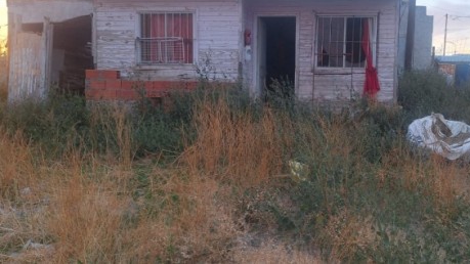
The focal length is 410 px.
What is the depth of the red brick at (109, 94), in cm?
776.6
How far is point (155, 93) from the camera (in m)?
7.633
